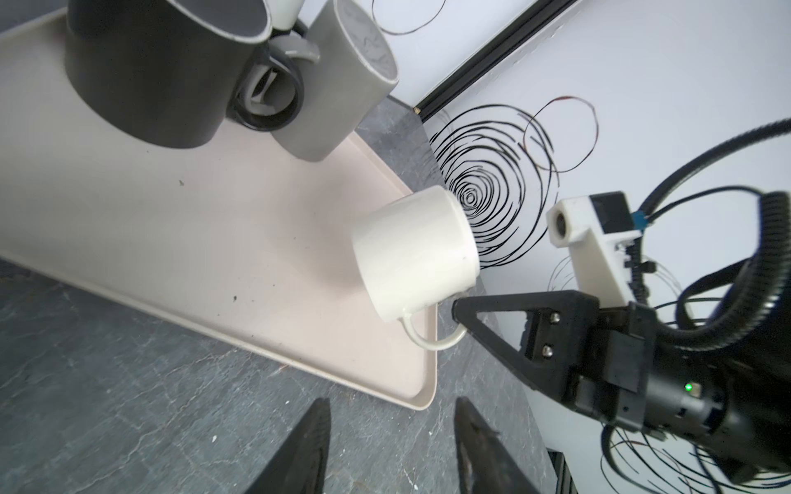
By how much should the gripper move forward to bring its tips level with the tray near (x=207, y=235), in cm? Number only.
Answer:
11.7
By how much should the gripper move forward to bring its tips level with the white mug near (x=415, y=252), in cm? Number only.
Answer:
9.7
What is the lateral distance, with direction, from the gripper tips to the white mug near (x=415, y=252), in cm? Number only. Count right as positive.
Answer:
+1.7
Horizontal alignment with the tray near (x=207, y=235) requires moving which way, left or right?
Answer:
left
